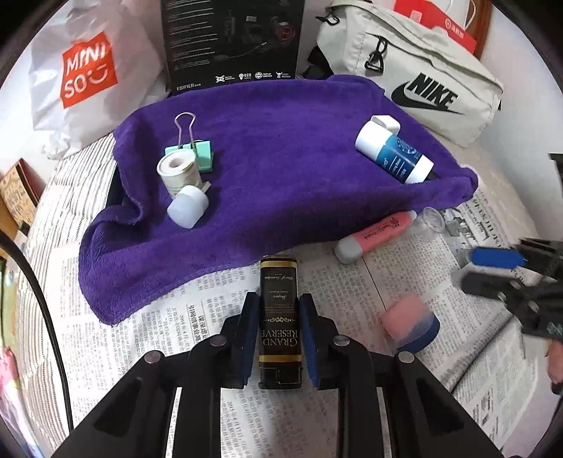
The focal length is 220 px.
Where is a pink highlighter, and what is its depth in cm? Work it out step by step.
Location: (373, 235)
Edges: (371, 225), (381, 245)
Span in the image = √((381 - 371)² + (245 - 225)²) = 22 px
True span ≈ 1.5 cm
Distance = focal length · true span / span in the image = 220 · 1.5 / 22 = 15.0 cm
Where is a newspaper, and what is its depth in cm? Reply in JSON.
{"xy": [451, 334], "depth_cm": 11.5}
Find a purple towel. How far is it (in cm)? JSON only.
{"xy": [281, 168], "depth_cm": 17.6}
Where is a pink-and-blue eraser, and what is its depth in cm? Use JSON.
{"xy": [412, 326], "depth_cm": 10.4}
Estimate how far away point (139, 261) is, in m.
0.100
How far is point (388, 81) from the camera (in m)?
0.227
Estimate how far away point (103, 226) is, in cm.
10.1
